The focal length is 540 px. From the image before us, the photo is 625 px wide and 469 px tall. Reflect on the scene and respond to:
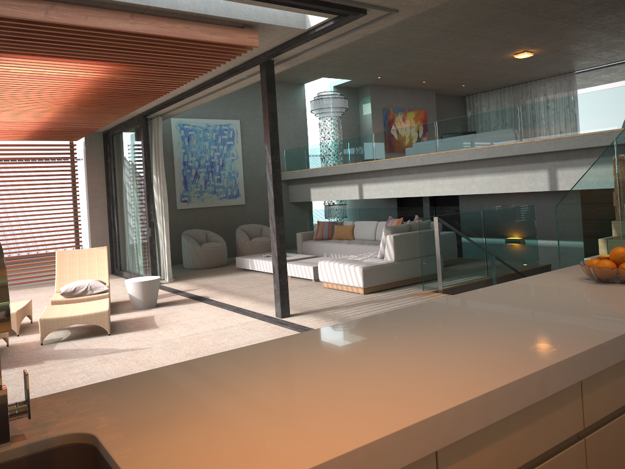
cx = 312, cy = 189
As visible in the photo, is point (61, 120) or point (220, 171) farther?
point (220, 171)

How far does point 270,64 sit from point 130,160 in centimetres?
479

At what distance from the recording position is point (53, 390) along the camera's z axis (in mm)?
4239

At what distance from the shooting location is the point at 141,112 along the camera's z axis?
30.1 ft

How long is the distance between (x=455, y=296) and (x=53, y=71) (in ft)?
15.3

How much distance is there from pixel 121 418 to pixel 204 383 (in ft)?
0.83

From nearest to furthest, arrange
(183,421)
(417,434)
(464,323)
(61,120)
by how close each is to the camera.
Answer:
(417,434) < (183,421) < (464,323) < (61,120)

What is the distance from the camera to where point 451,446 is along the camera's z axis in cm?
122

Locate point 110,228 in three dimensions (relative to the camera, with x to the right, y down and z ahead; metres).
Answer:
(-4.21, 0.82, 11.26)

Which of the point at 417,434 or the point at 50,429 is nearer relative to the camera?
the point at 417,434

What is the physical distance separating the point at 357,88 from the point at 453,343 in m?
14.1

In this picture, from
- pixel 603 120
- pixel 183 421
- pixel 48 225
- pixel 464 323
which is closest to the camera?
pixel 183 421

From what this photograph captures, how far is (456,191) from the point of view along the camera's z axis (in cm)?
949

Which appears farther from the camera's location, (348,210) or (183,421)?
(348,210)

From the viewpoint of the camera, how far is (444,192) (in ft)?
31.8

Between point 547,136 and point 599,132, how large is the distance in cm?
88

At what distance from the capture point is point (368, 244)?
31.9ft

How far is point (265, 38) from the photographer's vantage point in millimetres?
5319

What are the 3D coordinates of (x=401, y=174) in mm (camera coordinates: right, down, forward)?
(1740, -279, 10565)

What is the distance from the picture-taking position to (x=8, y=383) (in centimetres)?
449

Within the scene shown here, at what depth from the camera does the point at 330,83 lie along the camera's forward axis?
14957mm

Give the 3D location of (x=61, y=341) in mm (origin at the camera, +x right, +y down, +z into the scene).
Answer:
(-2701, 1636, 5815)

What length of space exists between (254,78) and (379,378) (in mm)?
6082
